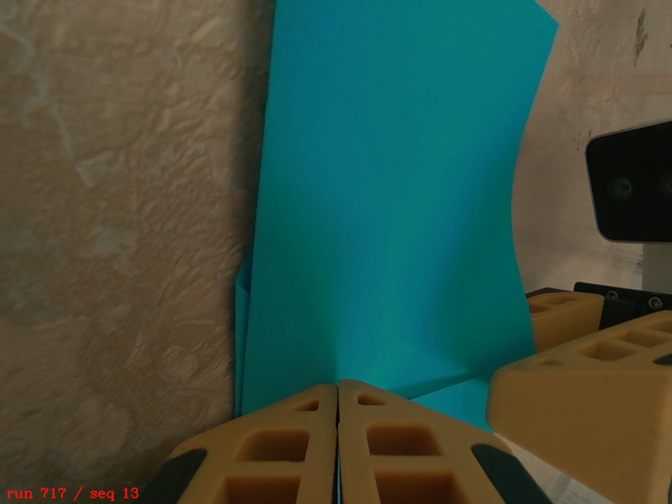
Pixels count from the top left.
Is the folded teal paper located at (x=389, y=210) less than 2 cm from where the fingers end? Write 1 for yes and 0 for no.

0

